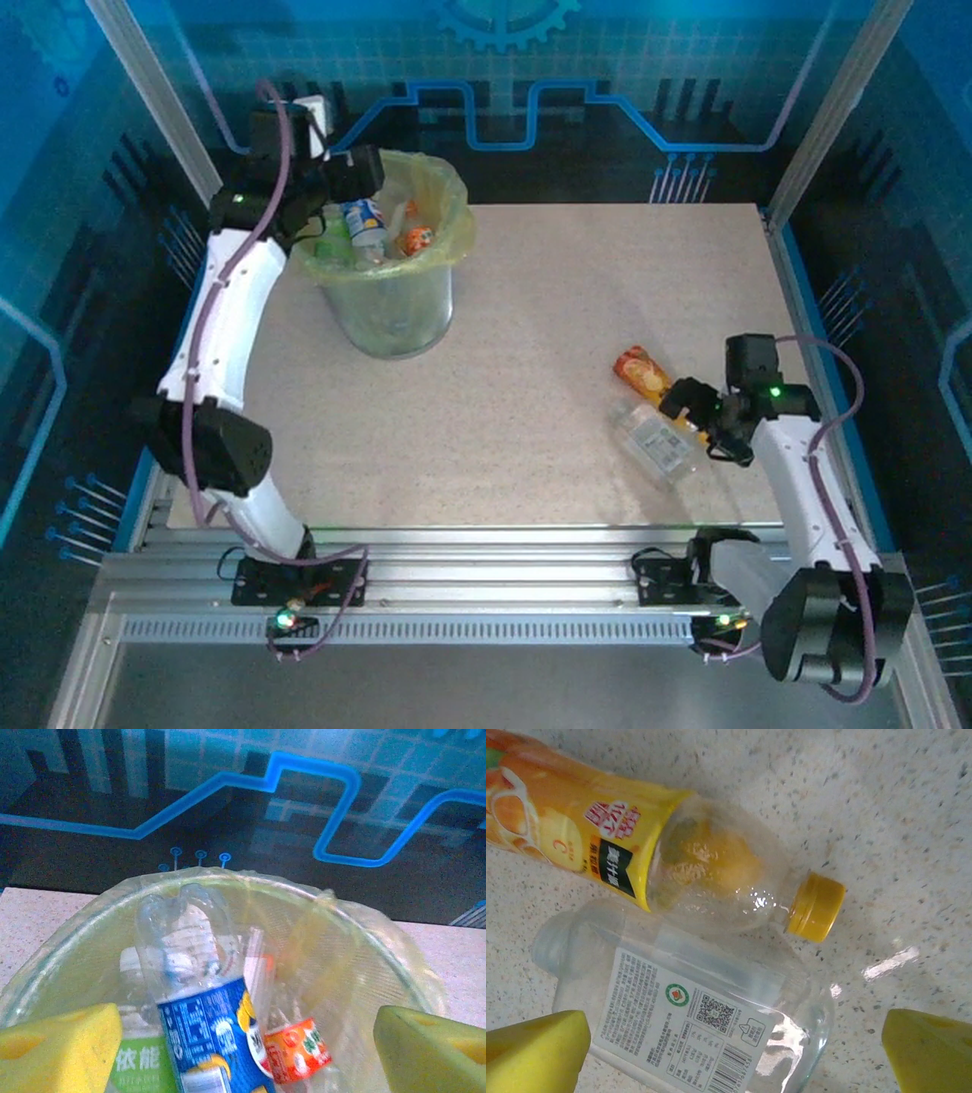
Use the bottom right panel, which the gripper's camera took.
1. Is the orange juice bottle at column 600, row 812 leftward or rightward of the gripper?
left
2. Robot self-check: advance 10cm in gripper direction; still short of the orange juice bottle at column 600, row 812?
No
